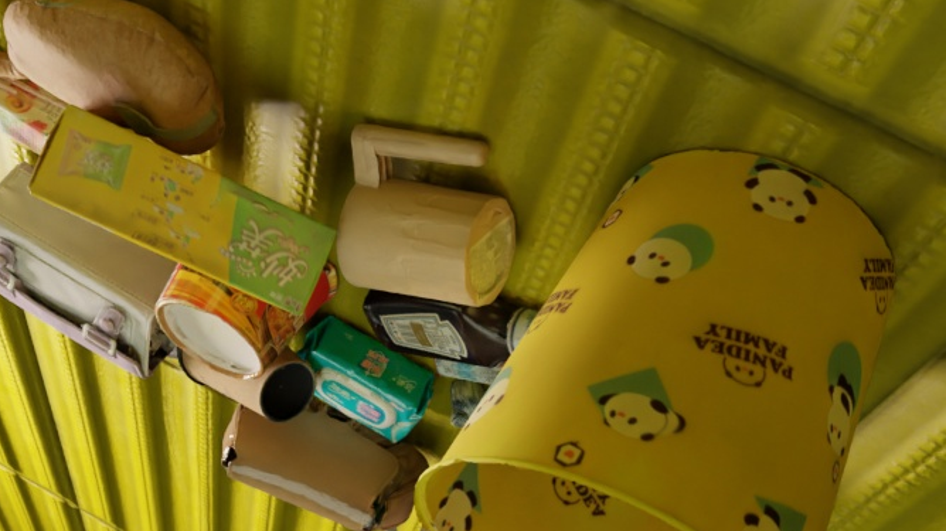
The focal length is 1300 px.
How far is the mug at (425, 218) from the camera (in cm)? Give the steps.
Edges: (427, 131), (427, 299)
Real span ≈ 11.9 cm
Span in pixels = 299 - 131 = 168 px
Distance = focal length × real span / span in pixels = 1300 × 11.9 / 168 = 92.1 cm
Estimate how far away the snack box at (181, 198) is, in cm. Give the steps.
Edges: (45, 145), (321, 276)
Real span ≈ 22.6 cm
Span in pixels = √((321 - 45)² + (276 - 145)²) = 306 px
Distance = focal length × real span / span in pixels = 1300 × 22.6 / 306 = 96.0 cm
